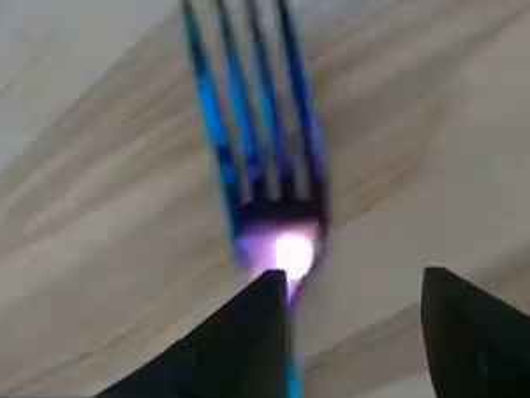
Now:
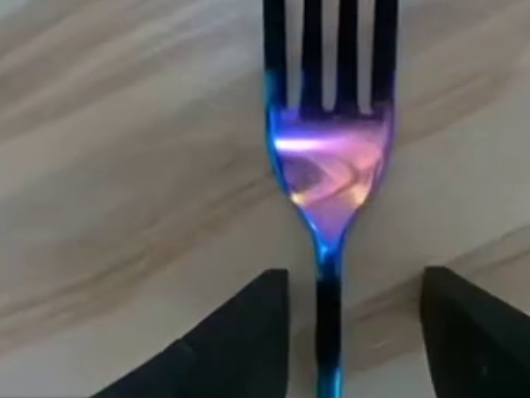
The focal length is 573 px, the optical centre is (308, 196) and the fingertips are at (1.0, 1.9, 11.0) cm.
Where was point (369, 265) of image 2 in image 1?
[324, 322]
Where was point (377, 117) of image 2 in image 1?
[316, 201]
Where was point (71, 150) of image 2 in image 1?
[84, 246]
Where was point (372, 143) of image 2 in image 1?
[313, 221]
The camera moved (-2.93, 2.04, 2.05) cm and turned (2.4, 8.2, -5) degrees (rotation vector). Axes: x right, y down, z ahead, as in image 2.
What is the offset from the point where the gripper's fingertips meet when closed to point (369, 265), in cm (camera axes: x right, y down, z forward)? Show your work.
Match in image 1: (324, 322)
Lens distortion: small
Without the rotation = (324, 322) rotated by (-2.4, -8.2, 5) degrees = (229, 346)
Parallax in x = 229 - 369 = -140 px
Pixels from centre = 229 - 308 = -79 px
Depth = (focal length * move right - pixels from centre * move ahead) / parallax = (573 * (-2.93) - (-79) * 2.05) / (-140) = (-1678.89 - (-161.95)) / (-140) = -1516.94 / (-140) = 10.8 cm
Right of the camera = (x - centre x) * depth / focal length = (369 - 308) * 10.8 / 573 = 1.1 cm
Down from the camera = (y - centre y) * depth / focal length = (265 - 196) * 10.8 / 573 = 1.3 cm
From the fingertips = (right, down, depth) - fingertips = (1.1, 1.3, 10.8) - (1.0, 1.9, 11.0) = (0.1, -0.6, -0.2) cm
If I closed now, would that point be between the fingertips? yes
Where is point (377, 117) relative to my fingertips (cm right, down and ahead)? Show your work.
Match in image 1: (316, 201)
Lens distortion: small
Without the rotation = (316, 201) rotated by (-2.4, -8.2, 5) degrees = (232, 222)
Parallax in x = 232 - 377 = -145 px
Pixels from centre = 232 - 308 = -76 px
Depth = (focal length * move right - pixels from centre * move ahead) / parallax = (573 * (-2.93) - (-76) * 2.05) / (-145) = (-1678.89 - (-155.8)) / (-145) = -1523.09 / (-145) = 10.5 cm
Right of the camera = (x - centre x) * depth / focal length = (377 - 308) * 10.5 / 573 = 1.3 cm
Down from the camera = (y - centre y) * depth / focal length = (117 - 196) * 10.5 / 573 = -1.4 cm
From the fingertips = (right, down, depth) - fingertips = (1.3, -1.4, 10.5) - (1.0, 1.9, 11.0) = (0.3, -3.3, -0.5) cm
If I closed now, would that point be between the fingertips? no
